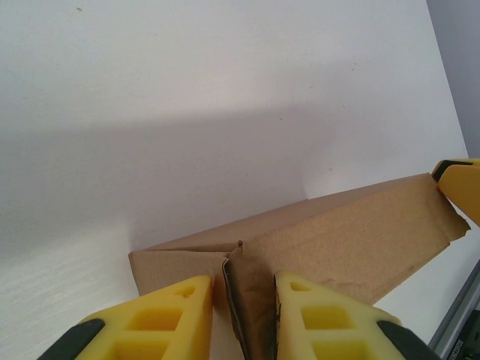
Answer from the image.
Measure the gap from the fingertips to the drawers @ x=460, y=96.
I can't spot any drawers.

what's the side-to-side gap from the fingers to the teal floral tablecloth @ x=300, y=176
I'd need a view that shows the teal floral tablecloth, and this one doesn't.

Does this frame include the box?
yes

